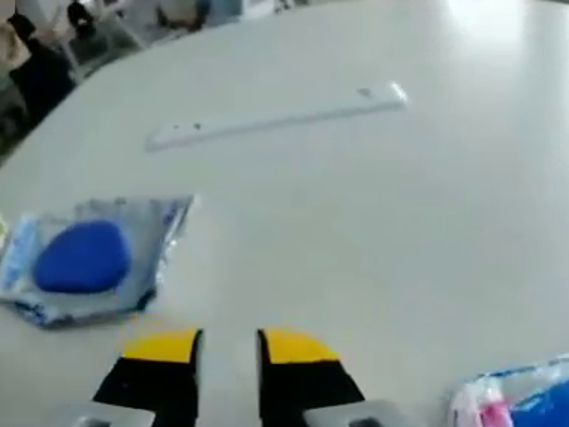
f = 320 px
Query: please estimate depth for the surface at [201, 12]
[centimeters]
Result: That's 170.9 centimeters.
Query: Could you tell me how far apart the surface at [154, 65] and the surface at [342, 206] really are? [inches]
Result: approx 24.0 inches
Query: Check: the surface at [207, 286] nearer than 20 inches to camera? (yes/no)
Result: Yes.
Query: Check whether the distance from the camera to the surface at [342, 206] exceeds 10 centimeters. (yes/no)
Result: Yes.
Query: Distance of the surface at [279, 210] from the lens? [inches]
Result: Somewhere near 9.5 inches.
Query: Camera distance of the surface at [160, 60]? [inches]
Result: Close to 25.3 inches.
